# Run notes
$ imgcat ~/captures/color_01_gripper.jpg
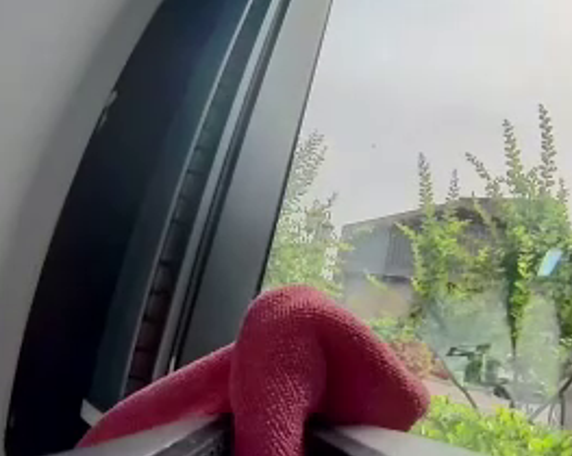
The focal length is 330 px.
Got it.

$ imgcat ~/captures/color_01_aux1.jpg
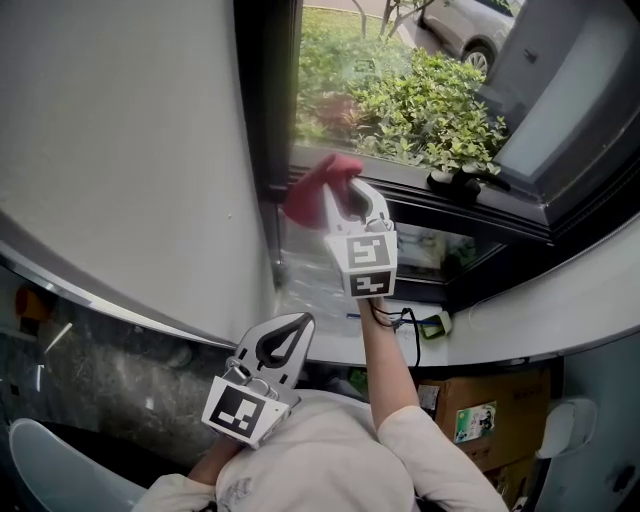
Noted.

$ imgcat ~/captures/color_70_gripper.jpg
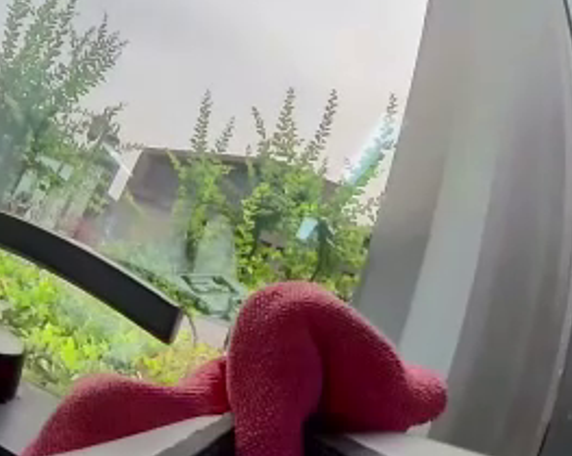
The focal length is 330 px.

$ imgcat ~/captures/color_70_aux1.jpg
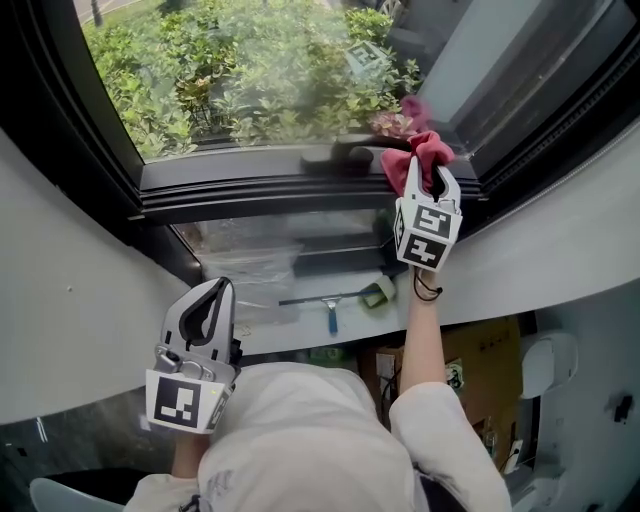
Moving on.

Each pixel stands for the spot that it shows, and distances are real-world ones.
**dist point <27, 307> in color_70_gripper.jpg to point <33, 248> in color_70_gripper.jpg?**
0.660 meters

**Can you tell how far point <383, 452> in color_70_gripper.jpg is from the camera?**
0.068 meters

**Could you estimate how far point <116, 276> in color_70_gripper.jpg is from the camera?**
0.092 meters

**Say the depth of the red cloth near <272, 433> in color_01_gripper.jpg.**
0.081 meters

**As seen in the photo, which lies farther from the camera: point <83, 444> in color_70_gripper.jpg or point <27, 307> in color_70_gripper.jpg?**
point <27, 307> in color_70_gripper.jpg

